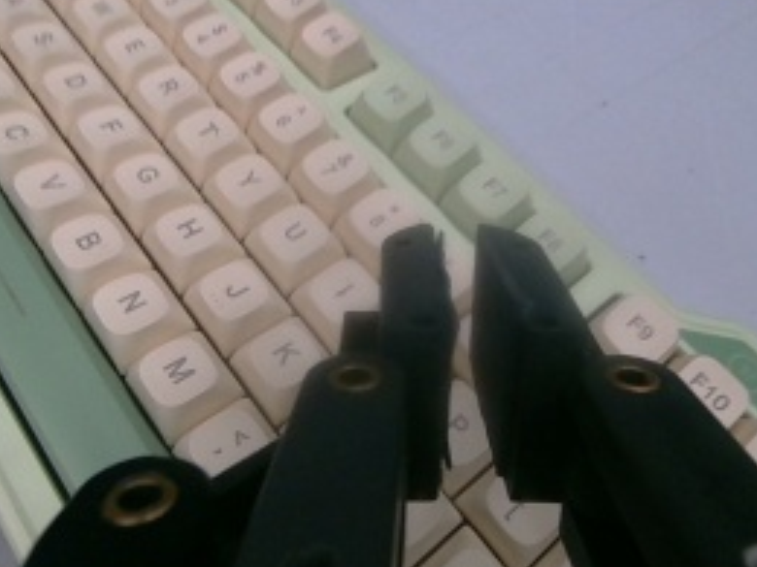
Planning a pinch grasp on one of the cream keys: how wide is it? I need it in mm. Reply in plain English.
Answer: I'd put it at 17 mm.
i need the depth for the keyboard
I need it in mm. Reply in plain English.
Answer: 143 mm from the camera.
